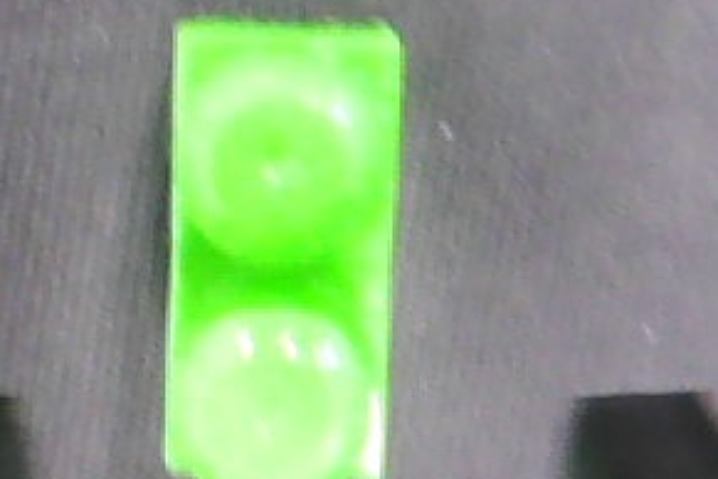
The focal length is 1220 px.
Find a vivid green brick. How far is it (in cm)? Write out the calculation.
Location: (289, 107)
Opposite edges: (171, 265), (391, 271)
Size in the image = √((391 - 171)² + (271 - 265)²) = 220 px
True size ≈ 2.9 cm
Depth = focal length × true size / size in the image = 1220 × 2.9 / 220 = 16.1 cm
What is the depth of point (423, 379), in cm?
19.6
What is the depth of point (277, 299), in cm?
15.5
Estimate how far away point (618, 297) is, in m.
0.188
